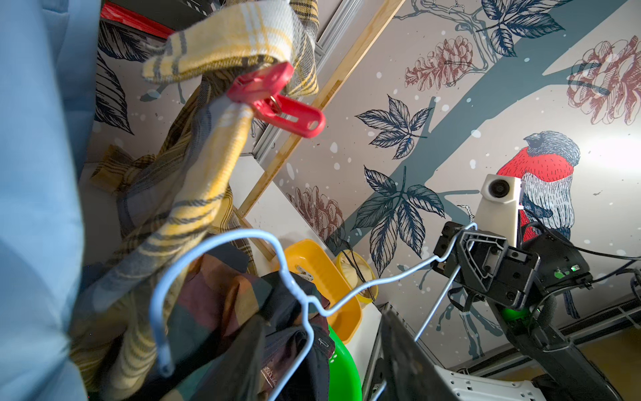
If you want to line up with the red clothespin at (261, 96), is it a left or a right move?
Easy: left.
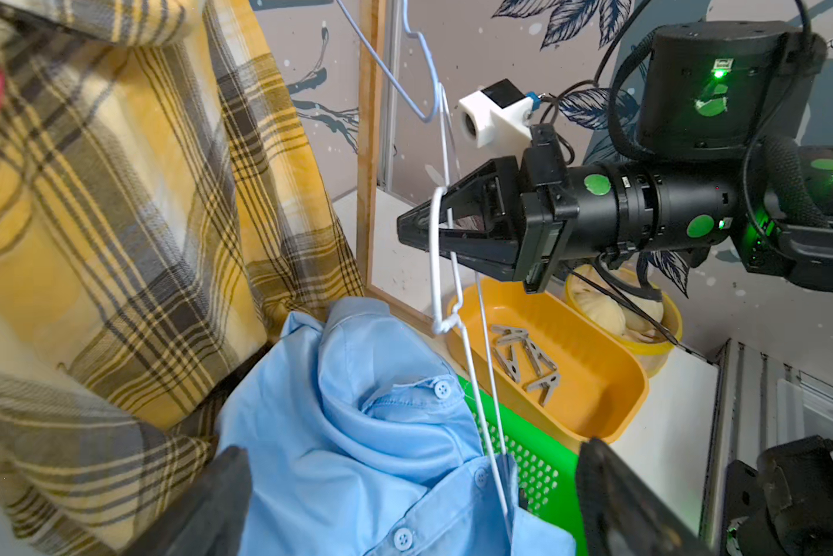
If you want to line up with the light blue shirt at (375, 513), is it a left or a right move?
Easy: left.
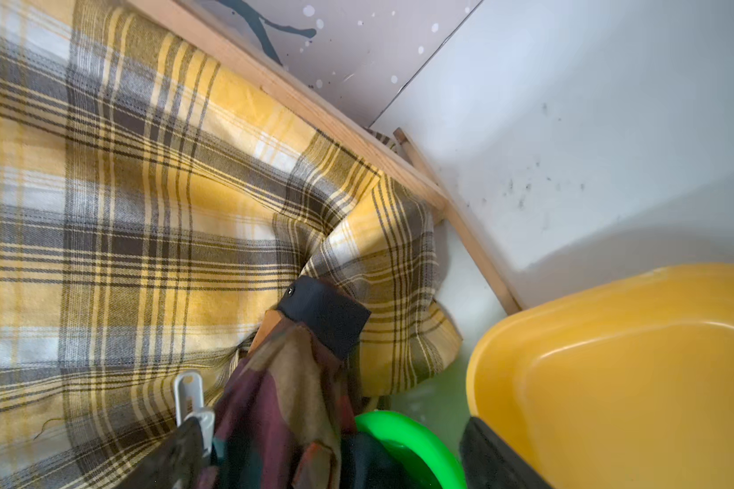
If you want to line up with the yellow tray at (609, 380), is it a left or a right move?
Easy: right.
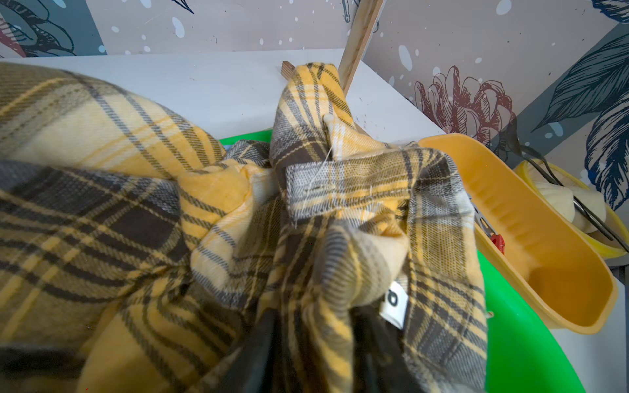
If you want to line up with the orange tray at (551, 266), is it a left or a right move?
Easy: right.
